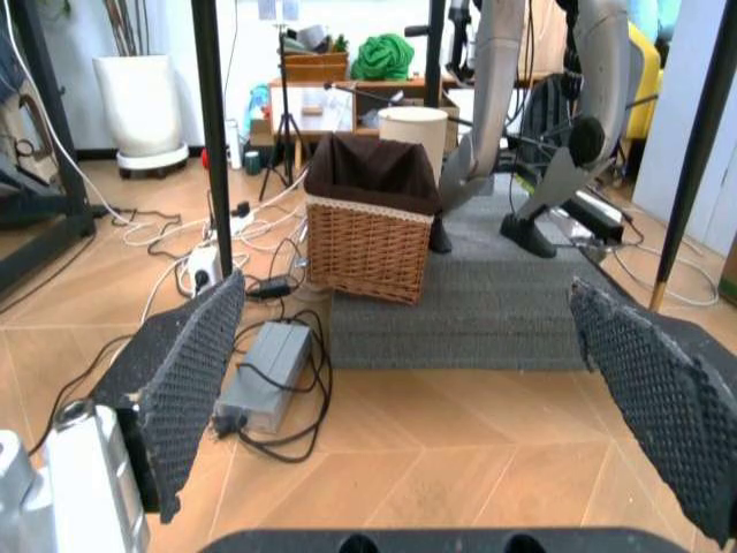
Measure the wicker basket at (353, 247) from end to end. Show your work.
True size ≈ 28.7 cm
Endpoints: (308, 240), (425, 260)
Size in pixels = √((425 - 308)² + (260 - 240)²) = 119 px
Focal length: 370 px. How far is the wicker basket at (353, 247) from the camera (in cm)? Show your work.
Distance from the camera = focal length · true size / size in pixels = 370 · 28.7 / 119 = 89.2 cm
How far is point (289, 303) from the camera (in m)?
1.176
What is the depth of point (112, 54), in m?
2.332
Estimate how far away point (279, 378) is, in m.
0.854
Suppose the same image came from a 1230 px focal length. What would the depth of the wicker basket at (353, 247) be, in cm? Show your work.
Distance from the camera = focal length · true size / size in pixels = 1230 · 28.7 / 119 = 296.6 cm
